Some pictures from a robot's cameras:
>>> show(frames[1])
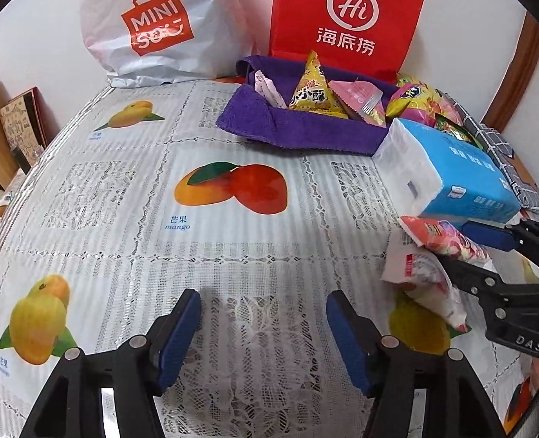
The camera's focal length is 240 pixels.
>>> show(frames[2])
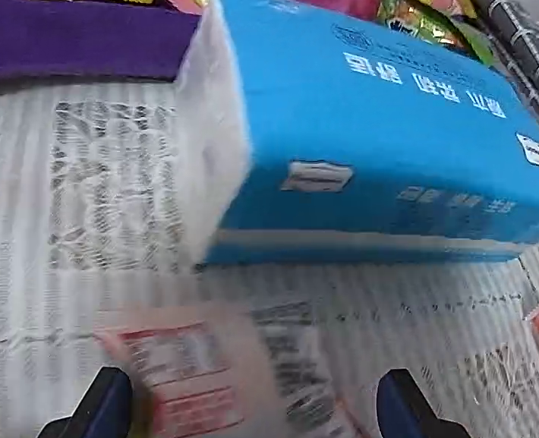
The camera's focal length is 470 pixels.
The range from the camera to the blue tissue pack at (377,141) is 0.128 metres.
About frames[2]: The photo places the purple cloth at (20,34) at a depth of 0.146 metres.
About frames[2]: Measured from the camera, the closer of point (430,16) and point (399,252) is point (399,252).
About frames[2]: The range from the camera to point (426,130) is 0.140 metres.
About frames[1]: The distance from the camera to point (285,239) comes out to 0.151 metres.
